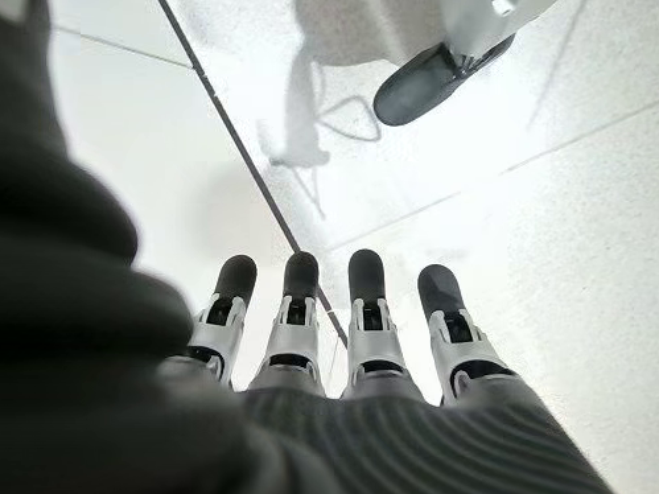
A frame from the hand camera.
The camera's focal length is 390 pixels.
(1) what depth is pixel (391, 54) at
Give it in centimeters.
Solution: About 52.3 cm.
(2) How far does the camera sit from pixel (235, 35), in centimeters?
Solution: Estimated at 54.2 cm.
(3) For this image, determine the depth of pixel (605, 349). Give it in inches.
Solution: Looks like 22.3 in.
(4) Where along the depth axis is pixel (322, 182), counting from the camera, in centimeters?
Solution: Its depth is about 57.4 cm.
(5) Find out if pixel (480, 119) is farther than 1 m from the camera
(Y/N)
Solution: N
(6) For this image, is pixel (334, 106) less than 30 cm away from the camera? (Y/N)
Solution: N
